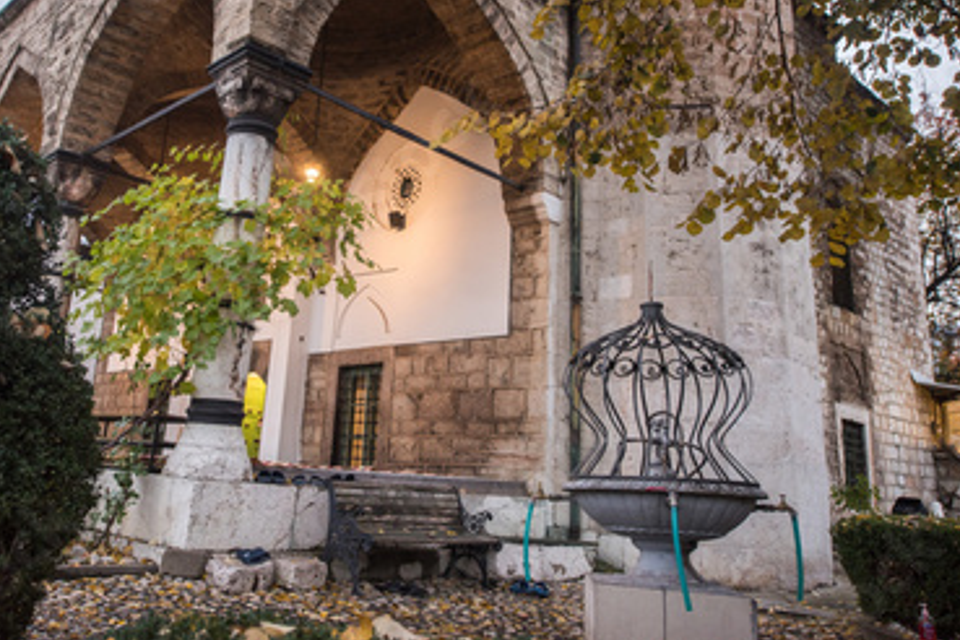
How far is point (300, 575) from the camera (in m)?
4.516
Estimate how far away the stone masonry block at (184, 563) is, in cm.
440.2
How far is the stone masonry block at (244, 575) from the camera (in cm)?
433.2
